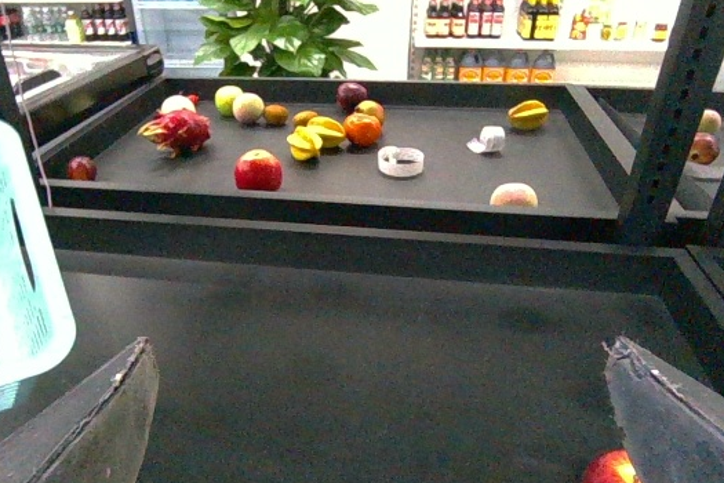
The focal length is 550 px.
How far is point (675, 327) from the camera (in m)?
0.728
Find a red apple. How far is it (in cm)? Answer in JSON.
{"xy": [258, 169], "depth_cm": 106.4}
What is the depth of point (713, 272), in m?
0.736
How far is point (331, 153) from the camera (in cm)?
125.3
